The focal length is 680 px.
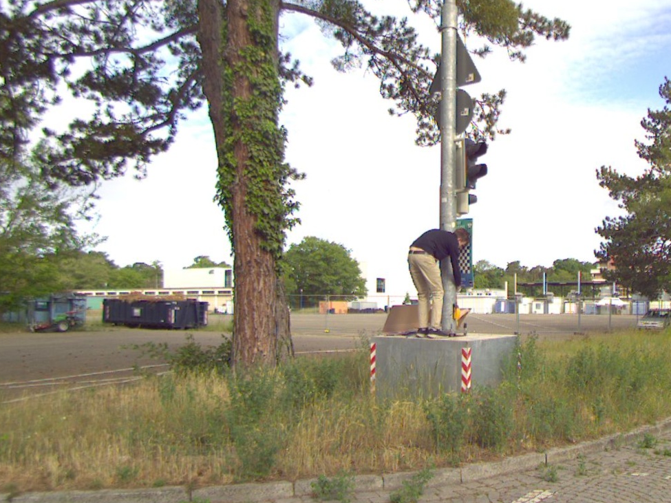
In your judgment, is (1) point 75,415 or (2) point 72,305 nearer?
(1) point 75,415

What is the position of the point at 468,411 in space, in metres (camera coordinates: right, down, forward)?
(1.29, 1.49, 6.38)

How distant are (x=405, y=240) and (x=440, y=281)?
0.78 meters

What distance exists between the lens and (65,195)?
31.6 meters

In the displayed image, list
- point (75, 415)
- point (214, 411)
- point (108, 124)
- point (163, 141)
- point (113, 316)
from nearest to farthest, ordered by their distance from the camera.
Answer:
point (214, 411), point (75, 415), point (108, 124), point (163, 141), point (113, 316)

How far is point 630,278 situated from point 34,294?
108 feet

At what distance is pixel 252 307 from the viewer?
33.2 feet

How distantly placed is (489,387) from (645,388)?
4.04 meters

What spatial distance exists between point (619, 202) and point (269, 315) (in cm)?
4015

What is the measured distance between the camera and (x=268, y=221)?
1017 cm

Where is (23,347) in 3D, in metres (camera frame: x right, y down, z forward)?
(-8.08, 2.49, 19.10)

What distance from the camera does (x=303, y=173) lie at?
59.5 ft

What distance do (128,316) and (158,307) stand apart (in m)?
2.81

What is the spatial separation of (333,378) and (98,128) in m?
8.76

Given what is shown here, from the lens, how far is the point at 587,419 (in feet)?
23.9

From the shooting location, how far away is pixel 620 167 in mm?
43780

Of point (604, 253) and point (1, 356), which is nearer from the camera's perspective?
point (1, 356)

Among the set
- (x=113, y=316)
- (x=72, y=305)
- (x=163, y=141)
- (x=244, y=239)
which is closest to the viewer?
(x=244, y=239)

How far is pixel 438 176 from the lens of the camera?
8686 mm

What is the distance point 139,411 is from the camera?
739 cm

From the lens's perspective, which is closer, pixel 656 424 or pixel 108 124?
pixel 656 424

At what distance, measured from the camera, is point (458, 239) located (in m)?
8.43

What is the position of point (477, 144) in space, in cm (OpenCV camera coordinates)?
(180, -129, 844)
